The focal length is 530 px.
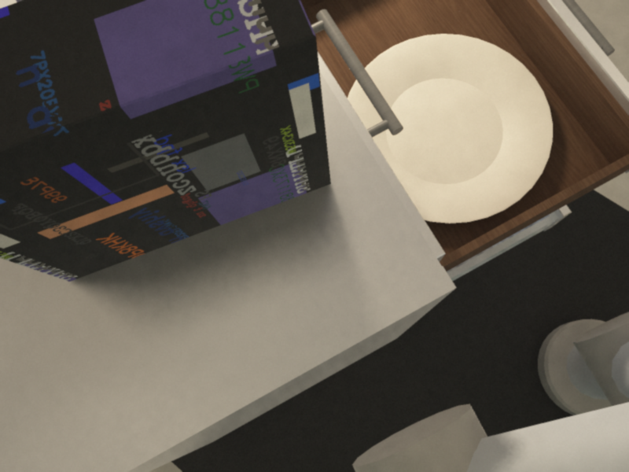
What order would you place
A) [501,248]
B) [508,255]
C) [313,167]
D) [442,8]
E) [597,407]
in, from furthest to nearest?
[508,255], [597,407], [501,248], [442,8], [313,167]

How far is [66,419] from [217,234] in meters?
0.15

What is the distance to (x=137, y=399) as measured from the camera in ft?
1.13

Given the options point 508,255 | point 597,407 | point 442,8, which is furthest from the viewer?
point 508,255

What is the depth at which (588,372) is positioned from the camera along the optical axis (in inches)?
26.53

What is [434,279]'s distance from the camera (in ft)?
1.16

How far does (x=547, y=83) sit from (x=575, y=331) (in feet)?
1.20

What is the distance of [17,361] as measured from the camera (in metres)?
0.36

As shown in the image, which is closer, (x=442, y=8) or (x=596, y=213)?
(x=442, y=8)

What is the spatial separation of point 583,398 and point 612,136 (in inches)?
15.23

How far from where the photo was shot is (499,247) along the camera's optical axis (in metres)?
0.66

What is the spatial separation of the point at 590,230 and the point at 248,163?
2.302 feet

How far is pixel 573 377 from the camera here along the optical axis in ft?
2.37

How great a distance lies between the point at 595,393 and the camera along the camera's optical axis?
68.7 centimetres

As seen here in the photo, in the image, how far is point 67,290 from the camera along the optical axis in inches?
14.46

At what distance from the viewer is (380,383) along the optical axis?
0.79 metres

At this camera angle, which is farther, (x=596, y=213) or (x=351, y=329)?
(x=596, y=213)

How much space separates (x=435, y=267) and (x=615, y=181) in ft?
4.59

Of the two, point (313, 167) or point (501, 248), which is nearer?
point (313, 167)

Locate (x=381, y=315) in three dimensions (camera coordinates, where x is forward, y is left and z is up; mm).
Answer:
(348, -44, -52)

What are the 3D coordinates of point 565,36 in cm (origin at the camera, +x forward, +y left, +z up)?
(52.7, -24.8, 19.7)

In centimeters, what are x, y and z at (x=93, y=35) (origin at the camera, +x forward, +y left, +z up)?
(21.8, 9.1, 8.2)

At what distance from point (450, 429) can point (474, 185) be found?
0.26 m
